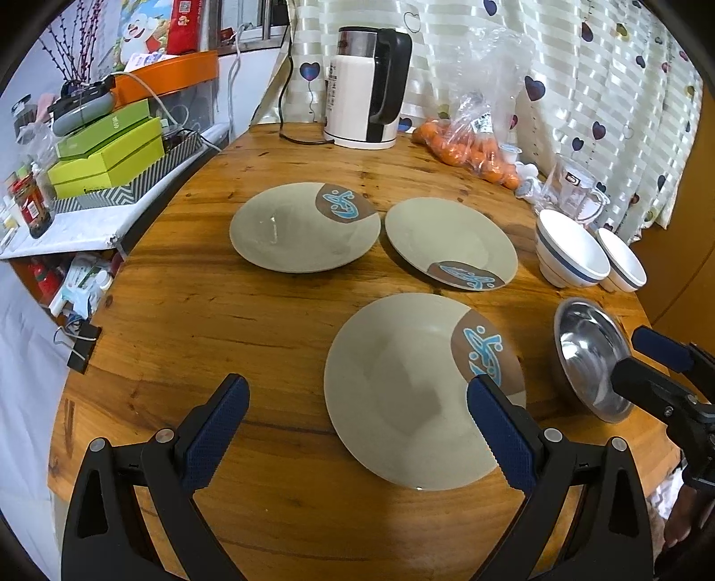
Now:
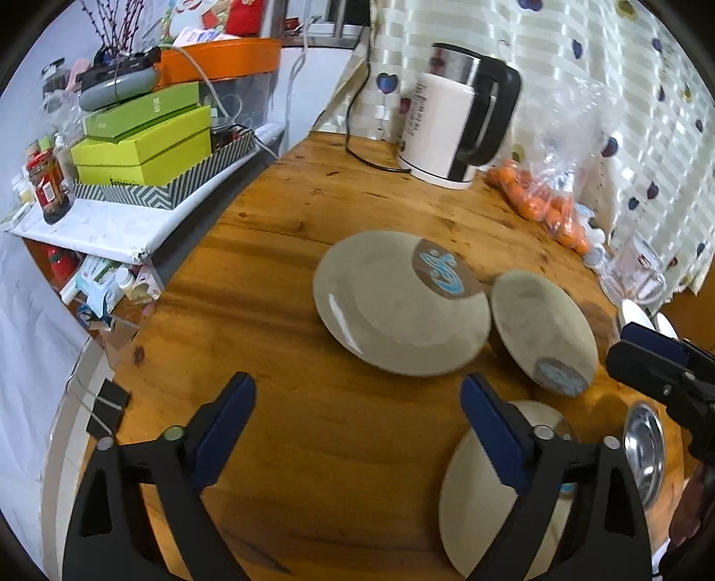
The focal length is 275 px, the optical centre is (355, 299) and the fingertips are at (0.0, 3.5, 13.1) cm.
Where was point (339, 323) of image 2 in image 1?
[251, 250]
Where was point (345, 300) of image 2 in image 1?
[257, 235]
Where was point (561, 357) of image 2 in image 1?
[471, 262]
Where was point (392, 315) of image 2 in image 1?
[296, 239]
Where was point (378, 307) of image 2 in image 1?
[285, 236]
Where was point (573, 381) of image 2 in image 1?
[482, 279]
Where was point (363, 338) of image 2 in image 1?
[271, 256]
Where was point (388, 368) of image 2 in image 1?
[290, 271]
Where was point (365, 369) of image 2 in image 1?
[273, 276]
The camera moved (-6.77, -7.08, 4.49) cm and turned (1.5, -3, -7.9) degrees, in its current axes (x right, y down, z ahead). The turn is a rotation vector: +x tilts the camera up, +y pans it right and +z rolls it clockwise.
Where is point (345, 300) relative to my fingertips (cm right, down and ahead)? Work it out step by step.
In image 1: (257, 235)
Lens distortion: too large to triangulate
Depth by eye: about 21.4 cm
Right of the camera = (x - centre x) * depth / focal length = (345 - 355) * 21.4 / 275 = -0.8 cm
Down from the camera = (y - centre y) * depth / focal length = (300 - 299) * 21.4 / 275 = 0.1 cm
From the fingertips = (right, down, depth) - fingertips = (-0.8, 0.1, 21.4) - (0.0, 3.5, 13.1) = (-0.8, -3.4, 8.3) cm
Would the fingertips close on that exact spot? no
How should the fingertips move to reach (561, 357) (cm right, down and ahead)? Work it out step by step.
In image 1: (471, 262)
Lens distortion: too large to triangulate
Depth by eye: about 21.2 cm
Right of the camera: about 20.4 cm
Down from the camera: about 5.8 cm
From the fingertips = (right, down, depth) - fingertips = (20.4, 5.8, 21.2) - (0.0, 3.5, 13.1) = (20.4, 2.3, 8.1) cm
Would the fingertips close on that exact spot? no
